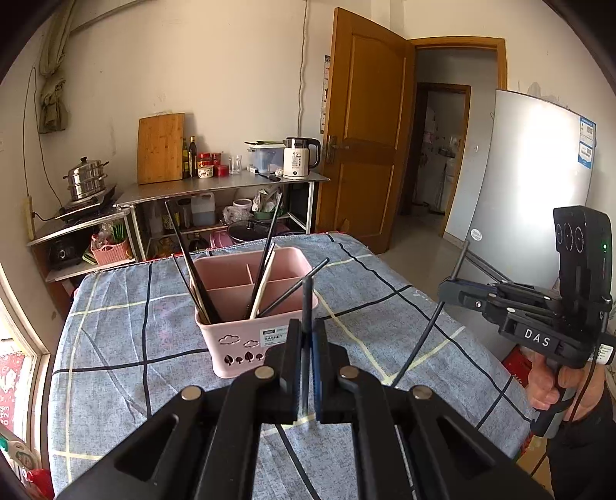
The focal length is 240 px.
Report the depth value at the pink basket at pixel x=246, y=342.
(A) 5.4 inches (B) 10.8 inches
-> (B) 10.8 inches
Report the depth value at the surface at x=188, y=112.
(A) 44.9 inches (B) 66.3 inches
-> (A) 44.9 inches
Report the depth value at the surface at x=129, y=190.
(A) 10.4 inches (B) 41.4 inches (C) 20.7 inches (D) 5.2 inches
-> (B) 41.4 inches
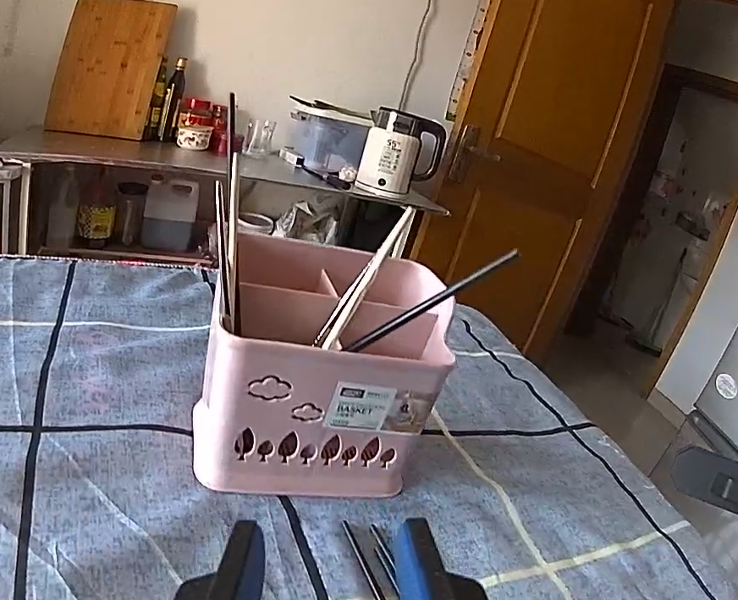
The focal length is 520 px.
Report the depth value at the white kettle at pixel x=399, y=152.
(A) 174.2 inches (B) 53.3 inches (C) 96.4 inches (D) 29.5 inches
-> (B) 53.3 inches
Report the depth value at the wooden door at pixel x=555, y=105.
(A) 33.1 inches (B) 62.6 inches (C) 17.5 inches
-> (B) 62.6 inches
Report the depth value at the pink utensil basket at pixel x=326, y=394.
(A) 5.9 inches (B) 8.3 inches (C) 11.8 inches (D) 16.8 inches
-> (C) 11.8 inches
